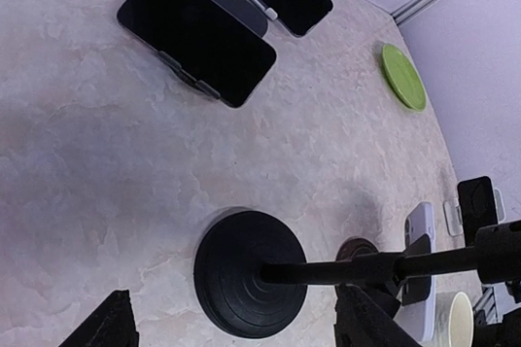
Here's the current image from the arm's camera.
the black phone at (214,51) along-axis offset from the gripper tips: 9.7 inches.
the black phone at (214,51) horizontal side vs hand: Left.
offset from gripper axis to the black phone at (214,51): 0.6 inches left / 0.9 inches up.
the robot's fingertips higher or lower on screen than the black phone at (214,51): Lower.
